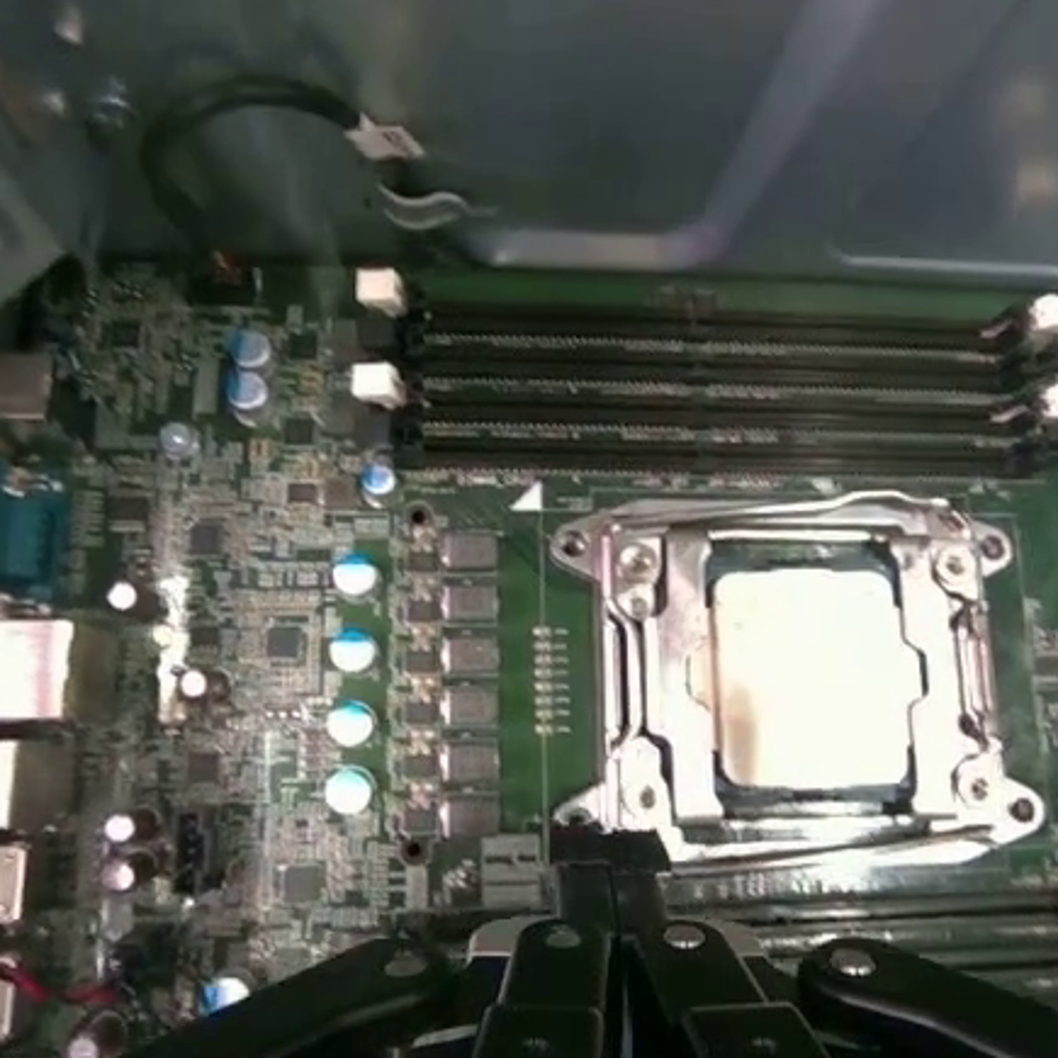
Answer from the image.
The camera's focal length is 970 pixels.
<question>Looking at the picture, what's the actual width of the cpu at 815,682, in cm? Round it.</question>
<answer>4</answer>
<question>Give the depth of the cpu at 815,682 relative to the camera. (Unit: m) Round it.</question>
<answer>0.20</answer>
